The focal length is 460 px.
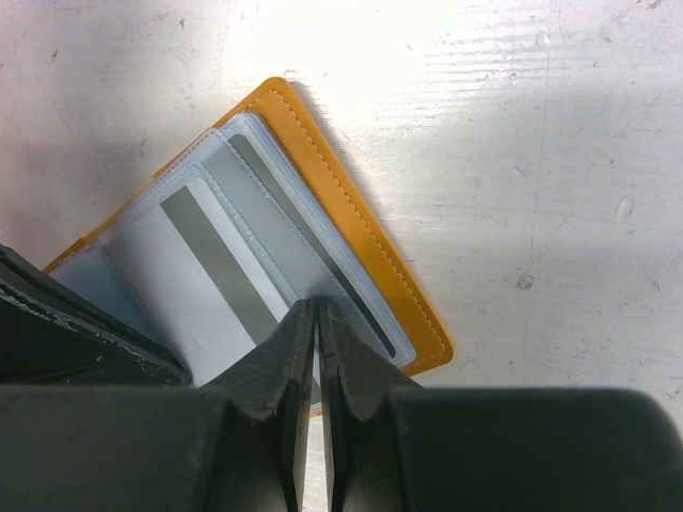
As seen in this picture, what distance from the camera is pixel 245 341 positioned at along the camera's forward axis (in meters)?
0.16

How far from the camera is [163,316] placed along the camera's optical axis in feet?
0.54

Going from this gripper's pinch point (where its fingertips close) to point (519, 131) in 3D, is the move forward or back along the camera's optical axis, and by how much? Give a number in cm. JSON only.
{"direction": "back", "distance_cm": 2.0}

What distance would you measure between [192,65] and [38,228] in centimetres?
9.7

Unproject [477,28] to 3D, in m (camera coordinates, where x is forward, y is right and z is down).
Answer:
(0.125, 0.036, -0.061)

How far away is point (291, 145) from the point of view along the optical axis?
0.14 metres

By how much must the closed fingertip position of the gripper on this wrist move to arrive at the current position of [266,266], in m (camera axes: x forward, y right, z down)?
(0.002, -0.016, -0.015)

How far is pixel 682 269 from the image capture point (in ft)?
0.42

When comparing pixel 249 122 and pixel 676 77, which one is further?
pixel 249 122

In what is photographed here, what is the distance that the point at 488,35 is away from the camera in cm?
12.5

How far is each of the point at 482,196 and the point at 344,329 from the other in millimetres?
57

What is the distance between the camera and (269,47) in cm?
14.0

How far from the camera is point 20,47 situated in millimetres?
162

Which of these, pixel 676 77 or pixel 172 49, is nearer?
pixel 676 77

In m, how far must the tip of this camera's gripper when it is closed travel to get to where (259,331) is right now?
0.02

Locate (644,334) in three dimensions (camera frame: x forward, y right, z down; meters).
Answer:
(0.135, 0.087, 0.023)

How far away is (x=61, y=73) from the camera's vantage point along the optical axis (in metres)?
0.16

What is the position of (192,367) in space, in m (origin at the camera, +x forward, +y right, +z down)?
(0.169, -0.055, 0.041)

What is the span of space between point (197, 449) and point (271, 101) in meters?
0.12

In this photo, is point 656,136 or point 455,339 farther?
point 455,339

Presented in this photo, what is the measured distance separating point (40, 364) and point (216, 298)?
0.06 m

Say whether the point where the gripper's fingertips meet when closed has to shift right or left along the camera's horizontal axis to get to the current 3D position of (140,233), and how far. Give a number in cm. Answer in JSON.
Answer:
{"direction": "left", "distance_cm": 6.2}

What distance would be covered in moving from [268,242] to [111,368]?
6.6 centimetres

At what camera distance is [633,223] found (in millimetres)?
128

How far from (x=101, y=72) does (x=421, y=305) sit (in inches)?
5.30
